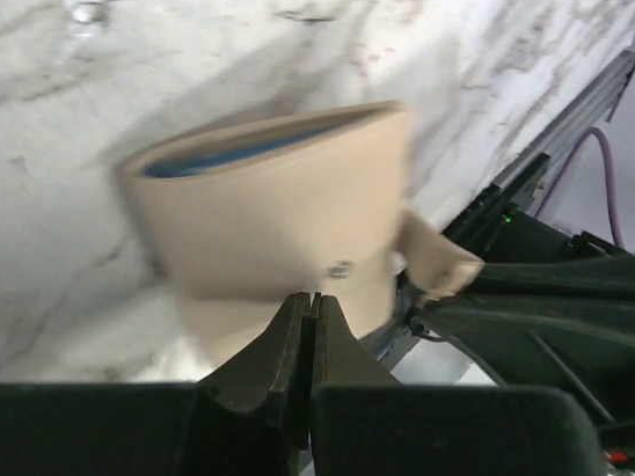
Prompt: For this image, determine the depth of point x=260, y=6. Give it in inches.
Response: Approx. 4.7 in

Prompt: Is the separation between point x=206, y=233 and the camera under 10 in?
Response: Yes

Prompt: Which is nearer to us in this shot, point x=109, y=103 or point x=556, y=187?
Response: Point x=109, y=103

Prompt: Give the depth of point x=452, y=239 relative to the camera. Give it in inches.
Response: Approx. 13.7 in

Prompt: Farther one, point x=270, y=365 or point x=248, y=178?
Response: Point x=248, y=178

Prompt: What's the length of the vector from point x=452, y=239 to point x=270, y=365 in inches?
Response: Approx. 11.2 in

